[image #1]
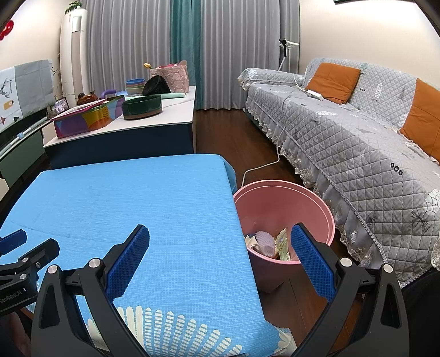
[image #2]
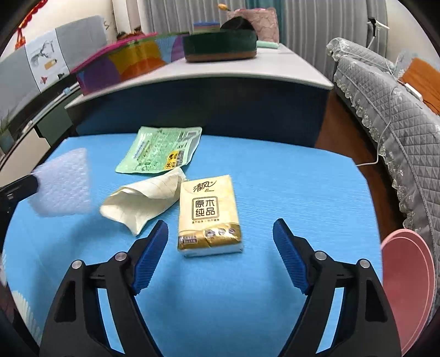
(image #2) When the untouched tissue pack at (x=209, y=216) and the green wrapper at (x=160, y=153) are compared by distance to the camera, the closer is the untouched tissue pack.
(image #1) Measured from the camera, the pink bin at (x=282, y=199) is 0.464 m away.
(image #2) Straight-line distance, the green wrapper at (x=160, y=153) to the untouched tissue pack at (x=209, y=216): 0.140 m.
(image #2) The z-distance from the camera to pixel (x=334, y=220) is 0.147 m.
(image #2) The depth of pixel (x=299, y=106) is 0.181 m.
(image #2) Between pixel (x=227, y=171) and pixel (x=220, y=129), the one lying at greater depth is pixel (x=220, y=129).
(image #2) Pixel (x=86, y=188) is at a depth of 0.118 m.
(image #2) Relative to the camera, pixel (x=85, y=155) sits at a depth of 0.123 m.
